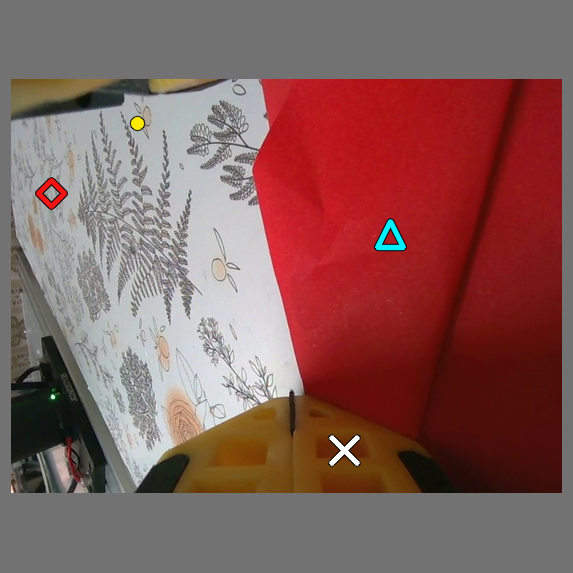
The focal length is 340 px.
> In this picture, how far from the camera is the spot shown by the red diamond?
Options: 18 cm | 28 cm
28 cm
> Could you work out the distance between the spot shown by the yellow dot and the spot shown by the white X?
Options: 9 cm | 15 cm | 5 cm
15 cm
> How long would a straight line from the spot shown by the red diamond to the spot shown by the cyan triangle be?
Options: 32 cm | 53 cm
32 cm
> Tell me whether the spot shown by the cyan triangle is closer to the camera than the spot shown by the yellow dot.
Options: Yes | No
Yes
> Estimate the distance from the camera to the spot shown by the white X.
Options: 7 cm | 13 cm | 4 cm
7 cm
